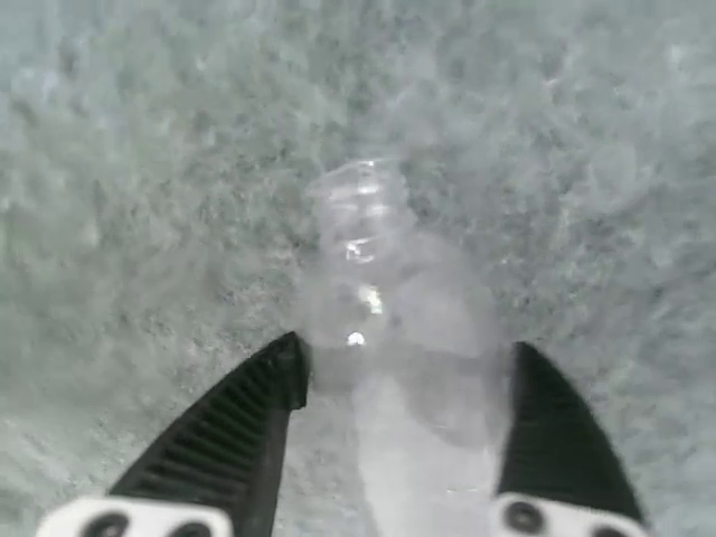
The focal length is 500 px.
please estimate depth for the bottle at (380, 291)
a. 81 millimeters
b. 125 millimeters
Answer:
b.
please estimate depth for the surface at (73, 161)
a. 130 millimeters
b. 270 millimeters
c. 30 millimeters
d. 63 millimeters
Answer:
a.
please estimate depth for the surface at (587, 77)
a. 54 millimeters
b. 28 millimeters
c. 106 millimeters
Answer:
c.
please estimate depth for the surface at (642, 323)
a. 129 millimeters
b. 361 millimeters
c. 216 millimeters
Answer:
a.
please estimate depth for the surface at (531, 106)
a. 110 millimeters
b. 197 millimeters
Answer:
a.
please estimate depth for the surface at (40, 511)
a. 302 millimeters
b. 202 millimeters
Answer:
b.
